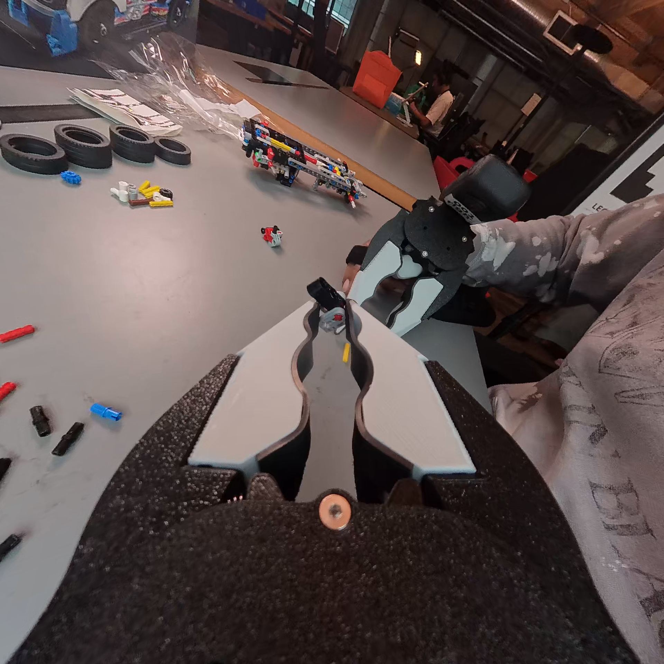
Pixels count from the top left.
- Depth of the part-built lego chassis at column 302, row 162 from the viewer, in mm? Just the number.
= 442
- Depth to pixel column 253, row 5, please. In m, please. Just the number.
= 2.726
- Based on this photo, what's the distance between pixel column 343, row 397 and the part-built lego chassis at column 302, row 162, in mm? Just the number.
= 388
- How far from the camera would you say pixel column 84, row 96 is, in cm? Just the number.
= 35.6
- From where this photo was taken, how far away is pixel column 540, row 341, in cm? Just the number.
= 211.1
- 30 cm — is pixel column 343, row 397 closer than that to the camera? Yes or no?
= Yes
